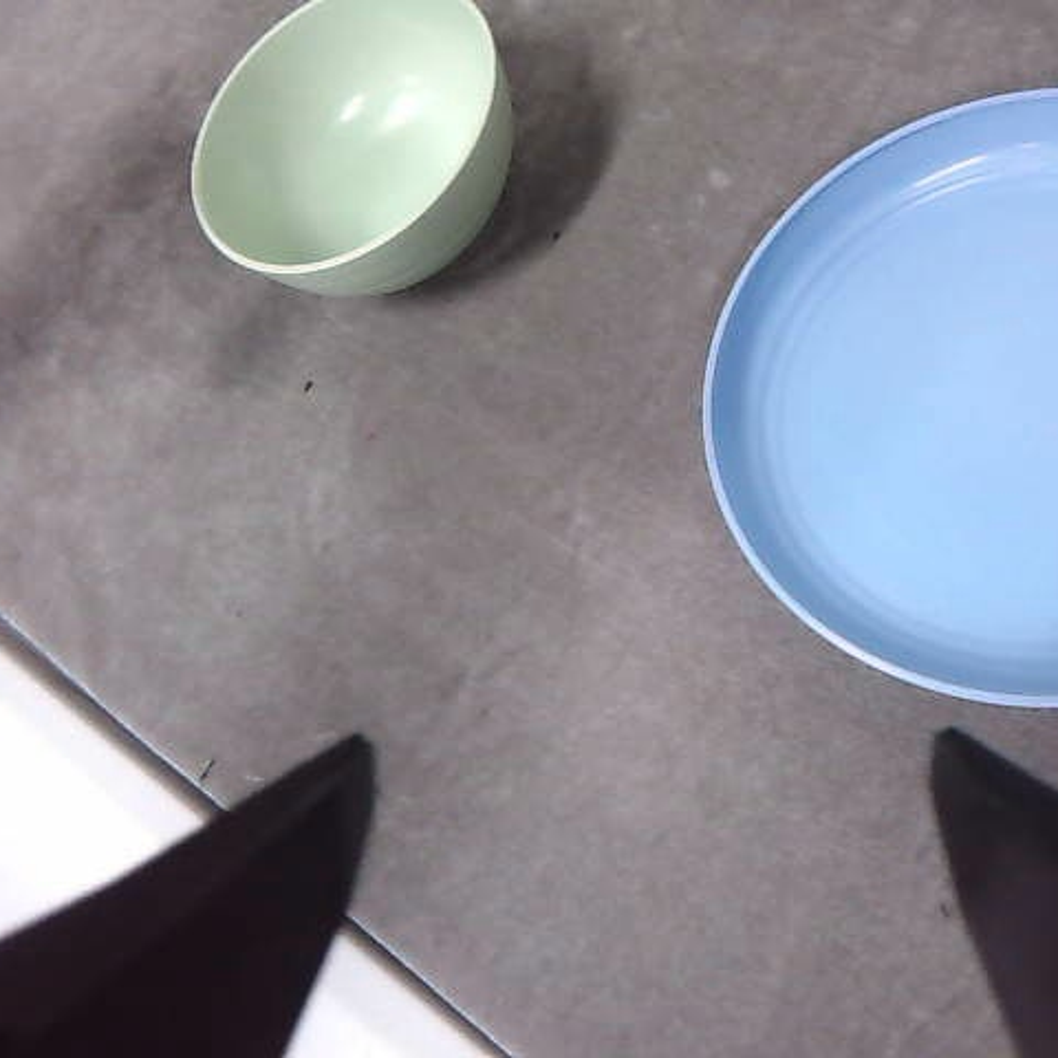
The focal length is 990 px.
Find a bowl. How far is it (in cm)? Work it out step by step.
Location: (353, 144)
Edges: (195, 148), (510, 148)
Apparent span = 510 - 195 = 315 px
Actual span ~ 13.1 cm
Depth = focal length * actual span / apparent span = 990 * 13.1 / 315 = 41.2 cm
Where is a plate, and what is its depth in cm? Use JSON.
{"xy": [1043, 386], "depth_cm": 31.4}
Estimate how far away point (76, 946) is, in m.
0.076
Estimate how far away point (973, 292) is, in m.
0.332
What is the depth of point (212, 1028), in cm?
8.7
